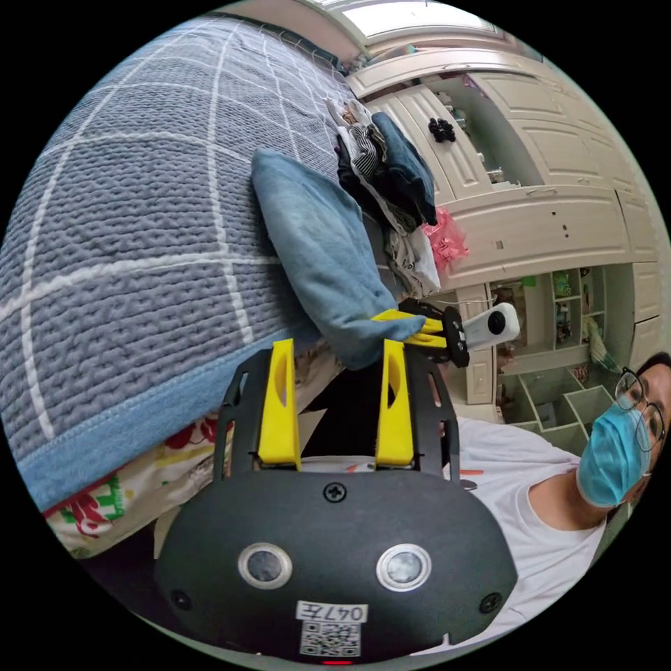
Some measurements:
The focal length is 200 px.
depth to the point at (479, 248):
0.808 m
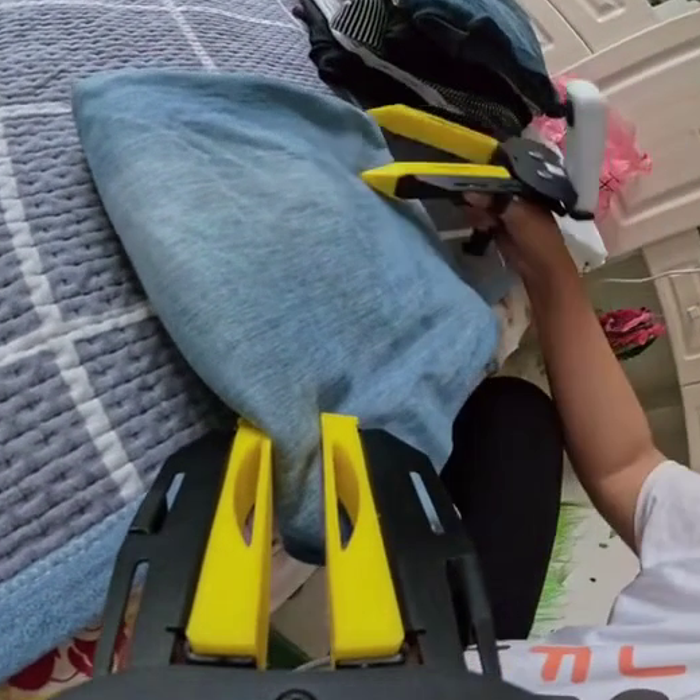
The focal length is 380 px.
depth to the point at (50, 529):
0.107 m
